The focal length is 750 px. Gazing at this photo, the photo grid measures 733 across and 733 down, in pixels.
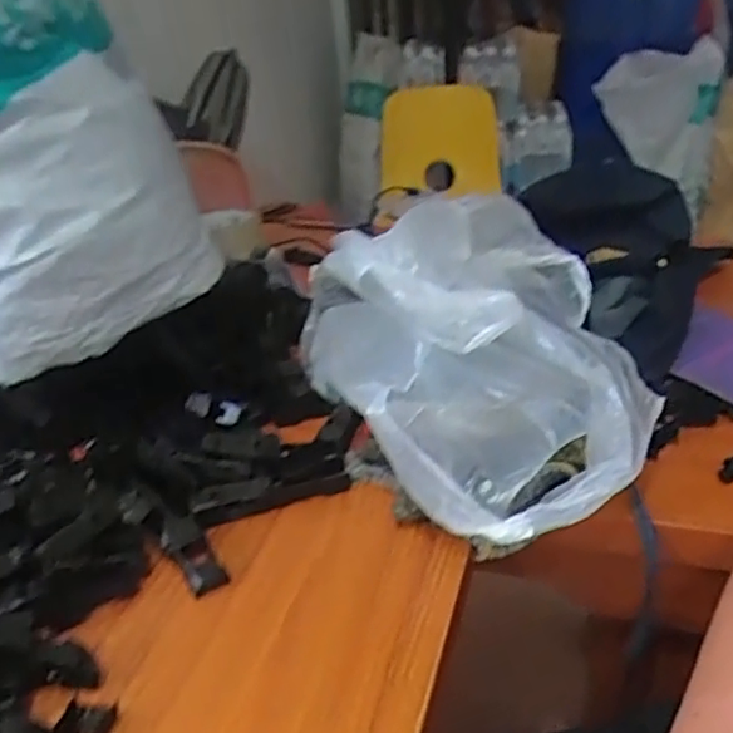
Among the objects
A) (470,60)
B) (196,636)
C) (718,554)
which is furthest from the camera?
(470,60)

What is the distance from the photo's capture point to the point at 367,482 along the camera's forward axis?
20.38 inches

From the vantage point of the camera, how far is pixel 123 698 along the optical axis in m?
0.39

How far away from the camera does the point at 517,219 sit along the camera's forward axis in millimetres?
566

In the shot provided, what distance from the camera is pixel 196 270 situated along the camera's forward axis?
617 mm

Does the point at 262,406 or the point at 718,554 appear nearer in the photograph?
the point at 718,554

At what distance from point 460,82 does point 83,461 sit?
2384 mm

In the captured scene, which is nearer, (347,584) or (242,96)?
(347,584)

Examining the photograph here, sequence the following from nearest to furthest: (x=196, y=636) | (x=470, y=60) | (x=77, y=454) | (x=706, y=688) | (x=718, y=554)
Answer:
1. (x=706, y=688)
2. (x=196, y=636)
3. (x=718, y=554)
4. (x=77, y=454)
5. (x=470, y=60)

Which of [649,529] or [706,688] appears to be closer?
[706,688]

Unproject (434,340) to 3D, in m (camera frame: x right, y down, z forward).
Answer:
(0.045, -0.017, 0.491)

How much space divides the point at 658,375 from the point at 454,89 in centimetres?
214.6

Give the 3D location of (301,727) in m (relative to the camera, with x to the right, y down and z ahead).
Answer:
(-0.032, 0.177, 0.369)

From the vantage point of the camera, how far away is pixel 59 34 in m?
0.51

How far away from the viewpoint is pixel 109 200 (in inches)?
20.55

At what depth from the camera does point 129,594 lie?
1.473 feet

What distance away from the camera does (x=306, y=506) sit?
1.652 feet

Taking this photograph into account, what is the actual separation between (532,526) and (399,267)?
0.584 feet

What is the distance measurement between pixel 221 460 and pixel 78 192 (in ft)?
0.67

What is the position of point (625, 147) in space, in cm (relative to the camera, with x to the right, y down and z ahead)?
(91.6, -77.4, 266.2)

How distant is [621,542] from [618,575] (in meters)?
0.06

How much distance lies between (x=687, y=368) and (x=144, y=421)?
17.53 inches

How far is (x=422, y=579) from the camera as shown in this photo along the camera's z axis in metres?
0.45
